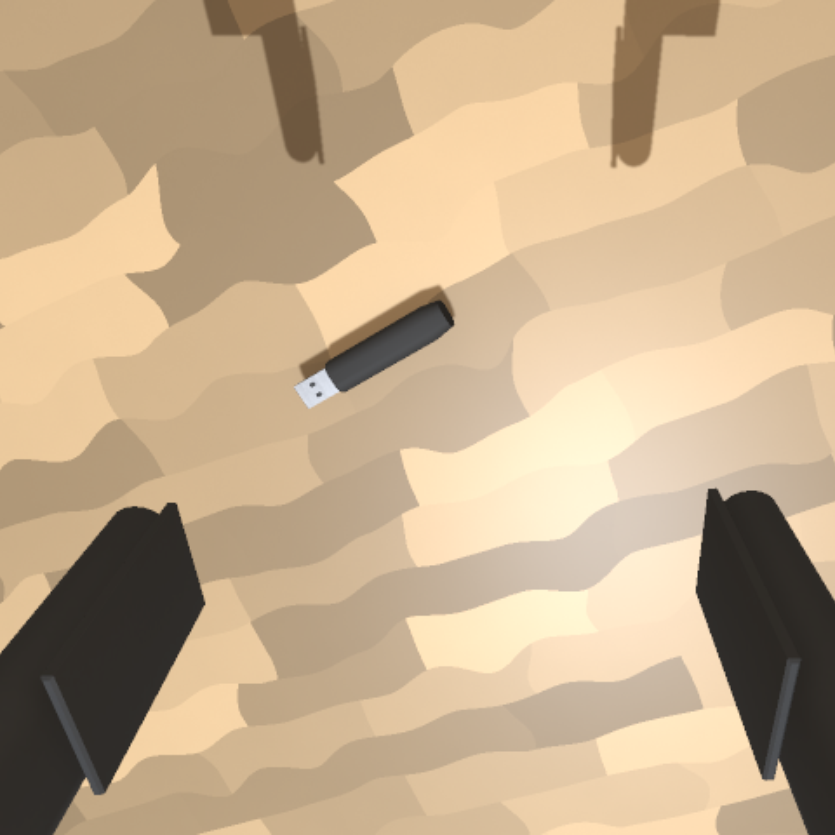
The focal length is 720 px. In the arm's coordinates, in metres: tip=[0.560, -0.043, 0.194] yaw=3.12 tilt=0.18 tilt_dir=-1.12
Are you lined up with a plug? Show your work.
Plug: at (376, 352)
Going straight down, the gripper lands at: (508, 354)
Gap right in the picture: about -0.037 m
Gap up in the picture: about 0.003 m
Picture right, in the arm's axes = (cos(yaw), sin(yaw)) = (cos(3.12), sin(3.12)) = (-1.000, 0.022)
Picture up, in the arm's axes = (-sin(yaw), cos(yaw)) = (-0.022, -1.000)
Move = gap right * picture right + gap up * picture up = -0.037 * (-1.000, 0.022) + 0.003 * (-0.022, -1.000) = (0.037, -0.004) m
New position = tip + move = (0.560, -0.043) + (0.037, -0.004) = (0.597, -0.047) m
Length of the move = sqrt(0.037^2 + (-0.004)^2) = 0.037 m
Lined up (within 0.02 m)? 0.037 >= 0.02, so no
